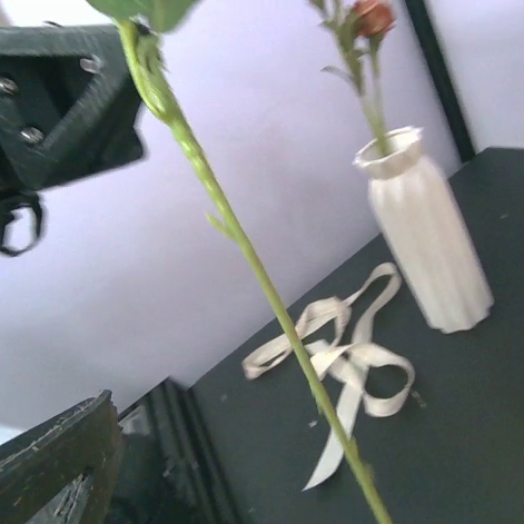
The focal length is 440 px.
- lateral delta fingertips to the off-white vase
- Roughly 9.6 centimetres right.
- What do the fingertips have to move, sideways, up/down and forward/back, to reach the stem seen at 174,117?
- The stem seen at 174,117 is 5.7 centimetres left, 5.1 centimetres up and 10.1 centimetres forward.
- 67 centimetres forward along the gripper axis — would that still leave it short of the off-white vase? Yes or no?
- No
